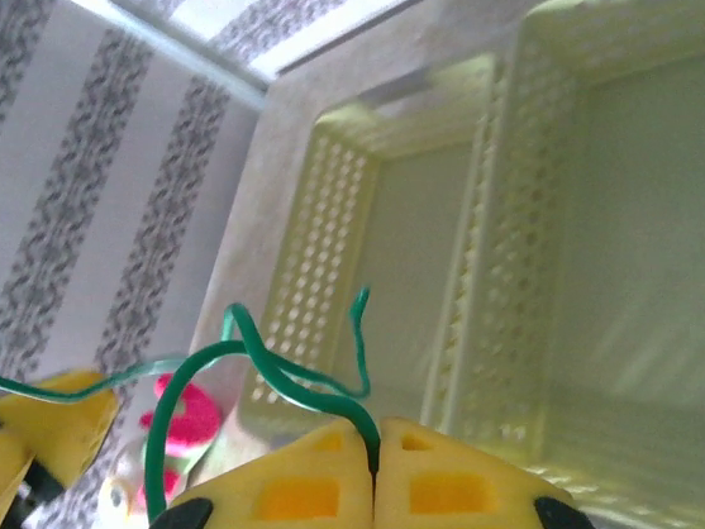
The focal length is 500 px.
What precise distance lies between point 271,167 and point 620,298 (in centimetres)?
52.6

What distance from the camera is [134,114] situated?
745mm

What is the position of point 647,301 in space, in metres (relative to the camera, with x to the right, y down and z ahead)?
(0.169, 0.021, 0.278)

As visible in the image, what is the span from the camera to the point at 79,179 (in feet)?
2.297

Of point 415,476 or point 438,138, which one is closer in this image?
point 415,476

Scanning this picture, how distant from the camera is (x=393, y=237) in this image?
0.461 metres

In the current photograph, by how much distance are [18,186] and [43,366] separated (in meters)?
0.240

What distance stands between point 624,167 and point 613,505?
0.653 ft

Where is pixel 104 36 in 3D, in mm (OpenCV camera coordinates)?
(-359, -331, 719)

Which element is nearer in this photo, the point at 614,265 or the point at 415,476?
the point at 415,476

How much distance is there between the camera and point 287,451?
77 mm

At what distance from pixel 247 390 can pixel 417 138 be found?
26.6cm

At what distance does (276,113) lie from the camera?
2.483ft

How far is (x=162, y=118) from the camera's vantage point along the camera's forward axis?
77.1cm

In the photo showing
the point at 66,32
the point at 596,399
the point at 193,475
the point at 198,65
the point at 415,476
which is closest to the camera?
the point at 415,476

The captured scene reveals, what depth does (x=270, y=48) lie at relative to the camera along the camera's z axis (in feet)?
2.456

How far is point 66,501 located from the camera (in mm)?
689

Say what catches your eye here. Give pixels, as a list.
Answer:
- green wire (277,372)
